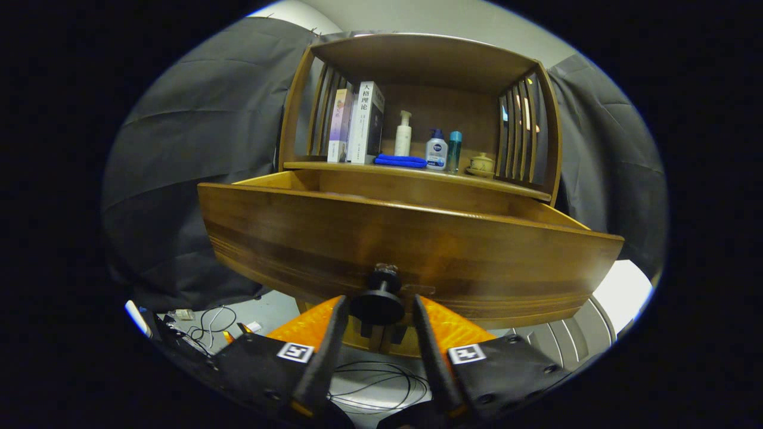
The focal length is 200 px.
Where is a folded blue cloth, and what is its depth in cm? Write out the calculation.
Pixel: (400, 160)
Edges: (374, 159), (427, 163)
Size in pixels = √((427 − 374)² + (163 − 159)²) = 53 px
True size ≈ 13.8 cm
Distance from the camera = focal length × true size ÷ size in pixels = 200 × 13.8 ÷ 53 = 52.1 cm
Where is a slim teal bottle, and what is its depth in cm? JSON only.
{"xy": [455, 150], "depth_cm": 51.0}
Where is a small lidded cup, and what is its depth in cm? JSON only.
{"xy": [481, 163], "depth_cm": 50.3}
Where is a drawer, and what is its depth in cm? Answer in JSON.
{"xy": [405, 251], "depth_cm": 14.2}
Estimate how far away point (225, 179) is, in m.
0.620
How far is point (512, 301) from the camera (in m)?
0.143
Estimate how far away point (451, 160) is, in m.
0.526
